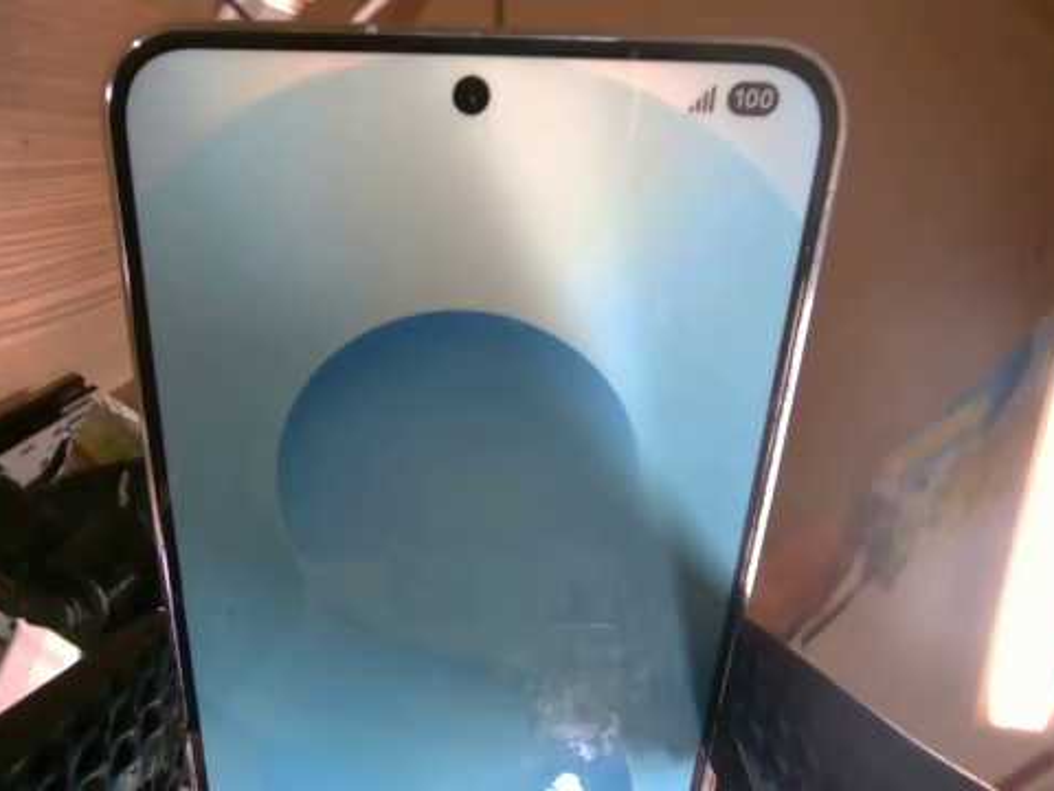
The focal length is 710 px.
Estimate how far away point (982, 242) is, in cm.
77.8
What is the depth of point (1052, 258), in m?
0.766
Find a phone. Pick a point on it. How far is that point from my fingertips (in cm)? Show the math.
Where the fingertips would meet: pixel (444, 649), depth ≈ 9.5 cm
Phone: pixel (473, 231), depth ≈ 7.3 cm
Ahead = object depth - fingertip depth = 7.3 - 9.5 = -2.2 cm
Right of the fingertips ≈ 0.3 cm
Down from the fingertips ≈ -5.1 cm
Straight-line distance = sqrt(ahead^2 + right^2 + down^2) = sqrt((-2.2)^2 + 0.3^2 + (-5.1)^2) = 5.6 cm
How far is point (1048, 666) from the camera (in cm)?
190.9
